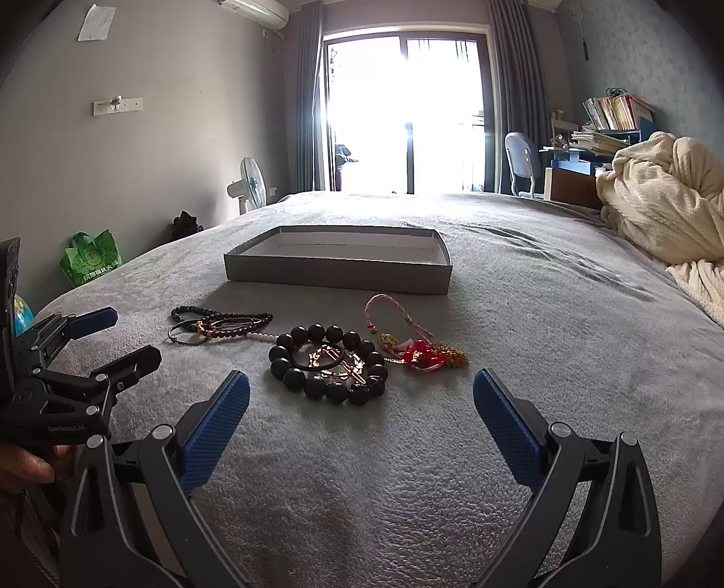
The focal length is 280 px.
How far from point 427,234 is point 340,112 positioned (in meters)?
2.958

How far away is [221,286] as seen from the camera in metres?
0.343

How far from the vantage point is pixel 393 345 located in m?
0.227

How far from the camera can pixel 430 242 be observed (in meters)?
0.469

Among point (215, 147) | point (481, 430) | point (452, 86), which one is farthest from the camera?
point (452, 86)

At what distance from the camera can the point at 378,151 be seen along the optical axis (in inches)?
109.37

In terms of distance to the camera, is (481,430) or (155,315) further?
(155,315)

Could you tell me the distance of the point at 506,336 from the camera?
229 millimetres

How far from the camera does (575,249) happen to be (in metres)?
0.518

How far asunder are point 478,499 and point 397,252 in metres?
0.398

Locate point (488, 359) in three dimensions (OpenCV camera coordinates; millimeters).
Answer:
(105, 50, 203)

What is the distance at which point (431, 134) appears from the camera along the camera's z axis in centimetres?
239.7

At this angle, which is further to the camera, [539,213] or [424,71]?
[424,71]

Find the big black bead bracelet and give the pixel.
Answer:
(326, 362)

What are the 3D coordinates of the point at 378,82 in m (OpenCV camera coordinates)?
(0.214, -2.293, 2.316)

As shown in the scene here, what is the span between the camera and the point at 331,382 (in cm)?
17.5

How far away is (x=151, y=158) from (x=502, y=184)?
267.4cm

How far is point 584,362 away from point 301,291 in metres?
0.311
